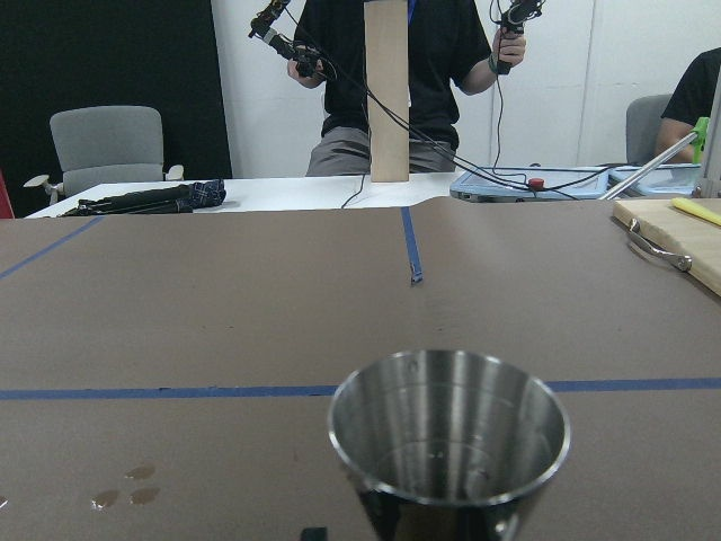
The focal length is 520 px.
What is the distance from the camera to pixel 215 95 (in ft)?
7.48

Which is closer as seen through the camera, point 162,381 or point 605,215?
point 162,381

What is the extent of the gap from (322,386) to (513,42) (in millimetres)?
1141

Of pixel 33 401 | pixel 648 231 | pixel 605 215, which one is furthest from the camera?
pixel 605 215

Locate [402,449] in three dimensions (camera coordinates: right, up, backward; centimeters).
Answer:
(1.0, -4.4, -13.1)

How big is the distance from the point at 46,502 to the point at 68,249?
405 mm

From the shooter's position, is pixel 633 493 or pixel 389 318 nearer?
pixel 633 493

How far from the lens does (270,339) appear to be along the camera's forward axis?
0.38 meters

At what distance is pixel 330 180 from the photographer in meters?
1.31

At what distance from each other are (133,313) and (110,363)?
7.5cm

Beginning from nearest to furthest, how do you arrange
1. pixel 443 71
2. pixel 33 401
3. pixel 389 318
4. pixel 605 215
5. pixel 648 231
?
pixel 33 401 → pixel 389 318 → pixel 648 231 → pixel 605 215 → pixel 443 71

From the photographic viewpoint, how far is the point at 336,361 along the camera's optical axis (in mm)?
346

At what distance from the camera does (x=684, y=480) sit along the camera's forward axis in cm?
23.8

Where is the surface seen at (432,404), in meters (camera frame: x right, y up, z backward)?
(0.018, -0.032, -0.130)

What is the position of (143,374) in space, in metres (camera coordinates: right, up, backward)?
(-0.141, -0.066, -0.340)

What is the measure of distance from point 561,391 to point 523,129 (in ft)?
7.80

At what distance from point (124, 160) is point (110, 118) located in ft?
0.58

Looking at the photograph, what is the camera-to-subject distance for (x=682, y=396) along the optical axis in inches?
11.61

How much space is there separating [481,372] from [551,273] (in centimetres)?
36.8

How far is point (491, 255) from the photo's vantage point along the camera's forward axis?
511 mm

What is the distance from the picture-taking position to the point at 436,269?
0.48 m

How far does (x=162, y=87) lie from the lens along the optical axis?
2.26 metres

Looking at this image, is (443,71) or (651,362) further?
(443,71)
